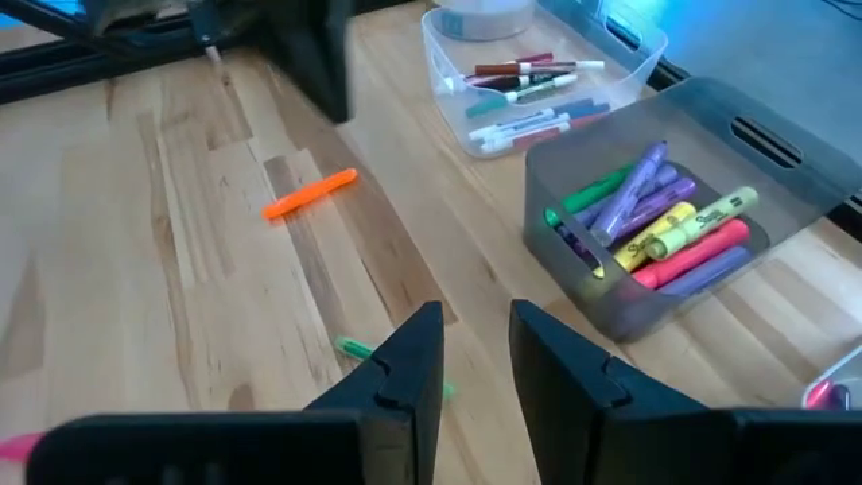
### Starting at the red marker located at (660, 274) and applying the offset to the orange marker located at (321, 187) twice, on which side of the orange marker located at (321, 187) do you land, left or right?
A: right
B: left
B

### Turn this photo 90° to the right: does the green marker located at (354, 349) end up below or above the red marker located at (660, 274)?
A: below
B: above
B

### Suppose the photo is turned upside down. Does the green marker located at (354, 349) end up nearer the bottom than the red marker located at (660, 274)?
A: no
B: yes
A

